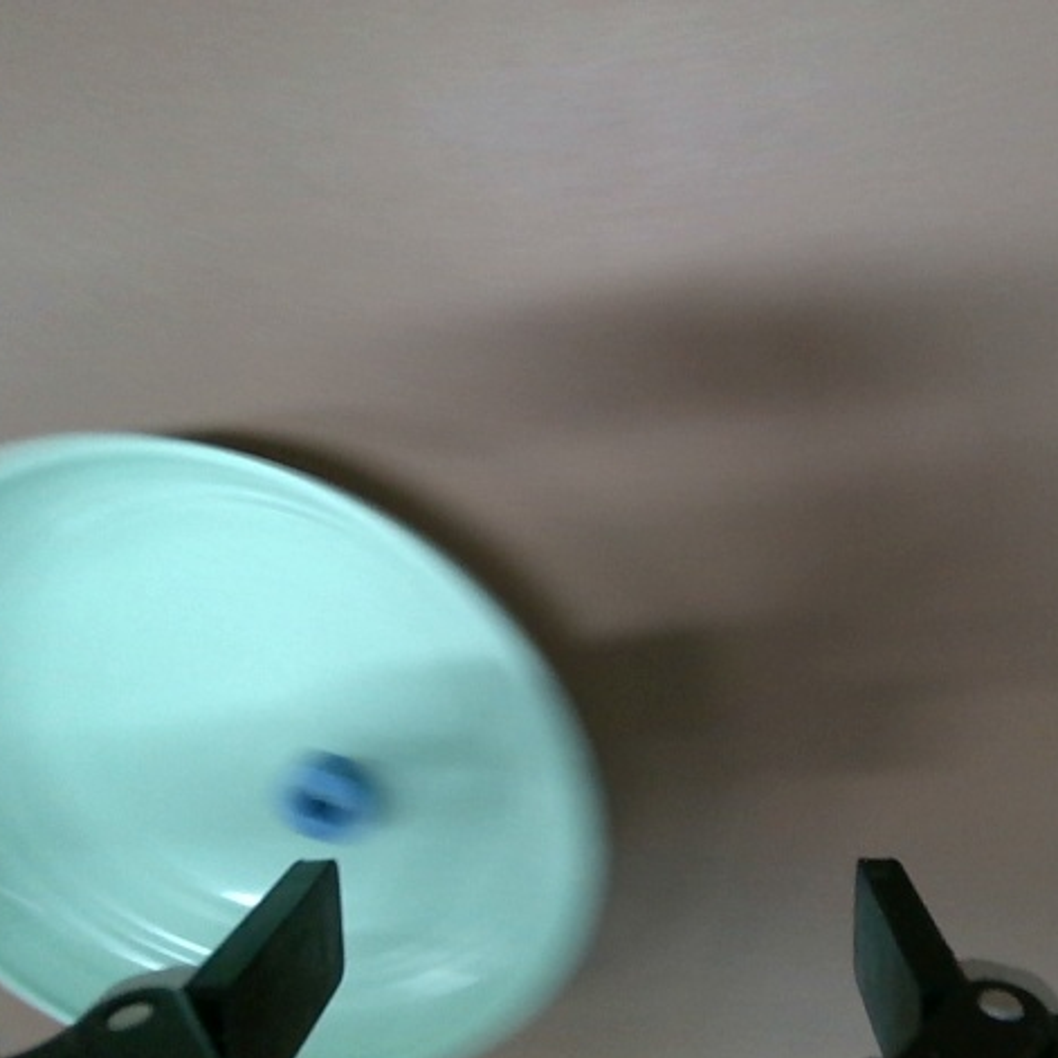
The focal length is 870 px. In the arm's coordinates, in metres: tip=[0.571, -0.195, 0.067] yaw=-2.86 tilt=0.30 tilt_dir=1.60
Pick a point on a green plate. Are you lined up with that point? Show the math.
Green plate: at (171, 618)
Where the gripper would land: (638, 680)
Error right in the image ≈ -0.123 m
Error up in the image ≈ 0.019 m
Image right, in the arm's axes = (cos(yaw), sin(yaw)) = (cos(-2.86), sin(-2.86)) = (-0.961, -0.278)
Image up, in the arm's axes = (-sin(yaw), cos(yaw)) = (0.278, -0.961)
Move = error right × image right + error up × image up = -0.123 × (-0.961, -0.278) + 0.019 × (0.278, -0.961) = (0.123, 0.016) m
Goal = tip + move = (0.571, -0.195) + (0.123, 0.016) = (0.694, -0.179) m
Length of the move = √(0.123² + 0.016²) = 0.124 m
Lined up (within 0.02 m)? 0.124 ≥ 0.02, so no
